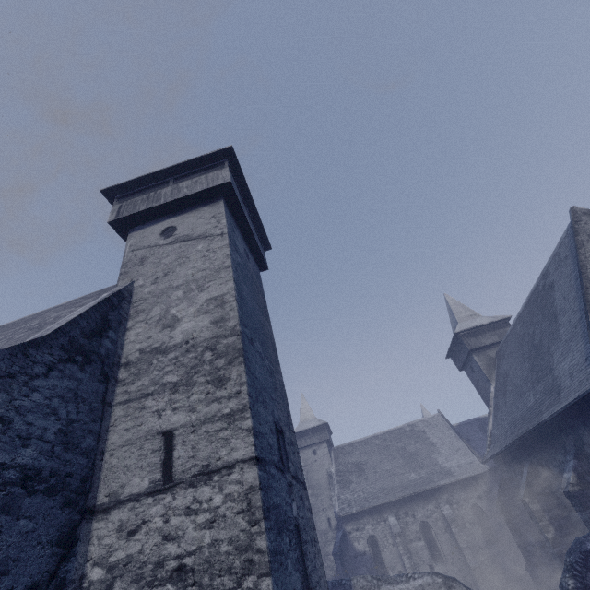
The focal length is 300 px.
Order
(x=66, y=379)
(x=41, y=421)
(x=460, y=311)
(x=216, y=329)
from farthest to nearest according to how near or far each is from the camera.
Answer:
(x=460, y=311)
(x=216, y=329)
(x=66, y=379)
(x=41, y=421)

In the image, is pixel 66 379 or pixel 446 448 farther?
pixel 446 448

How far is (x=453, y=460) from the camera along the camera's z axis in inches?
1040

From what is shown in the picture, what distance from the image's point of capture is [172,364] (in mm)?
5566

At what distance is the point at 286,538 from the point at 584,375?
10996 millimetres

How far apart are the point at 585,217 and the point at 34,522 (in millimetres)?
18420

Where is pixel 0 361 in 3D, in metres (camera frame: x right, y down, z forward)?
(-3.77, 0.86, 3.78)

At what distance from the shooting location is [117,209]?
900 centimetres

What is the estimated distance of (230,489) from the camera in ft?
13.3

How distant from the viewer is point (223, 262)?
6.99m

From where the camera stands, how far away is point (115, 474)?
180 inches

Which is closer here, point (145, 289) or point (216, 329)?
point (216, 329)

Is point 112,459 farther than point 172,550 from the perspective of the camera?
Yes

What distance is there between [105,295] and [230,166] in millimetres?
5671

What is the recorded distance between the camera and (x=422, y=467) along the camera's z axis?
26.8m

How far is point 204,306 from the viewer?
6.28 m

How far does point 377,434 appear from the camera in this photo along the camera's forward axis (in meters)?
32.1

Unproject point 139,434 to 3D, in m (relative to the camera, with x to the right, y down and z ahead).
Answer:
(-2.57, 2.31, 4.88)

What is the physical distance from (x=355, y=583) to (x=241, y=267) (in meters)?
10.9

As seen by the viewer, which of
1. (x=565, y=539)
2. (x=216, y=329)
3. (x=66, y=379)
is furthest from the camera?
(x=565, y=539)

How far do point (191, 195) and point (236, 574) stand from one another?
840 centimetres

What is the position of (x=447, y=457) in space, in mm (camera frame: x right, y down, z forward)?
(13891, 14815, 26859)

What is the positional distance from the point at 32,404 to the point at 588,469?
16.4 meters
